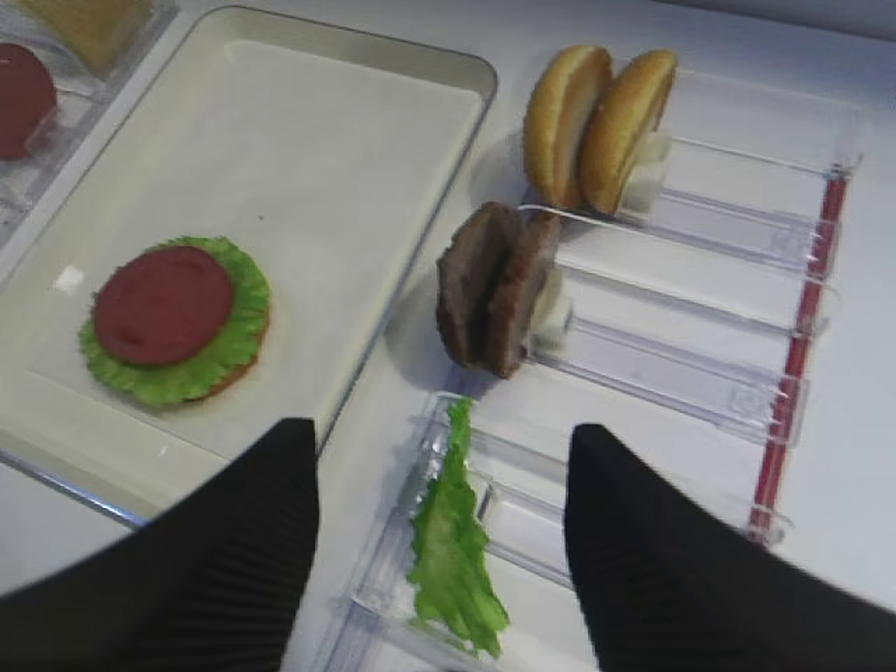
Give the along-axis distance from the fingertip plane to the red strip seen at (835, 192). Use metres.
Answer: 0.316 m.
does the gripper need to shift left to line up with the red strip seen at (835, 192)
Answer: No.
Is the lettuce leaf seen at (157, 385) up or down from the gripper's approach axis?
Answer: Down.
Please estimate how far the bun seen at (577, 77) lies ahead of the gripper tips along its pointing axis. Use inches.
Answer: 11.1 in.
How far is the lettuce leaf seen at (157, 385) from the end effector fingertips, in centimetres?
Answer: 32.8 cm.
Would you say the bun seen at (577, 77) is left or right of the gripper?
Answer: Right.
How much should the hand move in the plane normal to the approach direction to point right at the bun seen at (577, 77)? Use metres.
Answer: 0.069 m to the right, then 0.051 m up.
